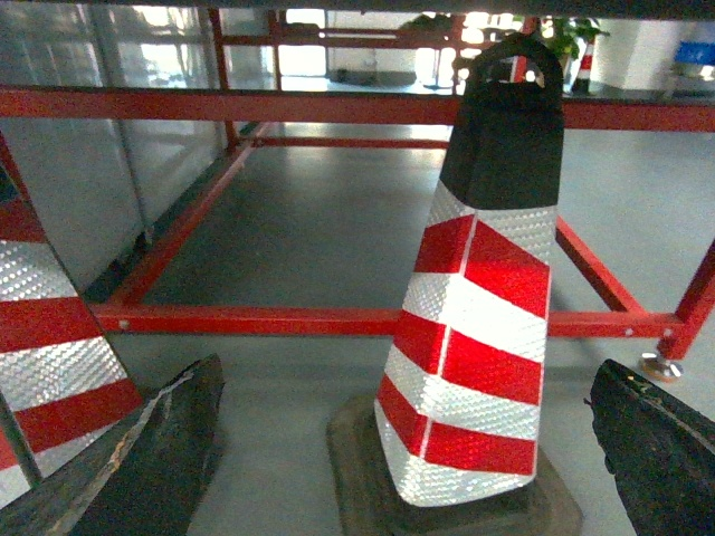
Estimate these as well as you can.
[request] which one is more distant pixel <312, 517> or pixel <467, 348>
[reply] Pixel <312, 517>.
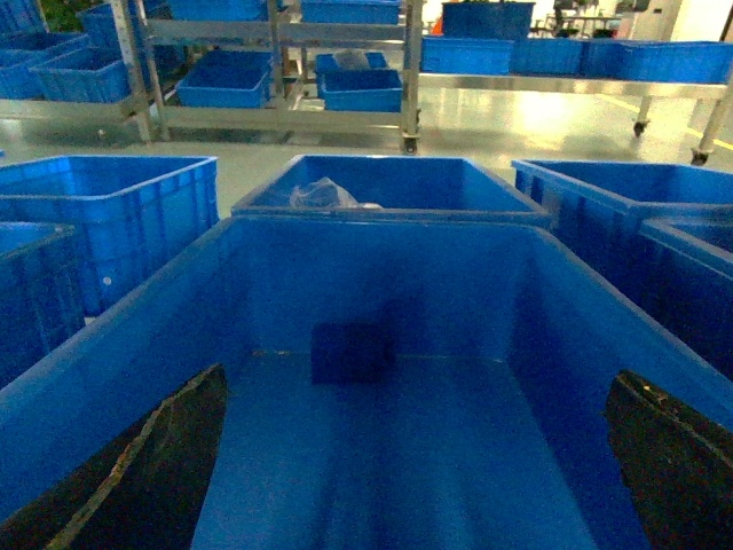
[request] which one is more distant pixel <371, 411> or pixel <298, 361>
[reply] Pixel <298, 361>.
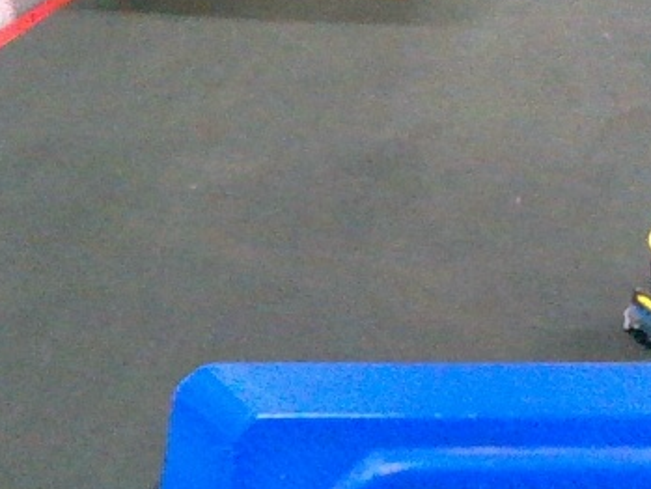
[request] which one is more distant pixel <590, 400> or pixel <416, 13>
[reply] Pixel <416, 13>.
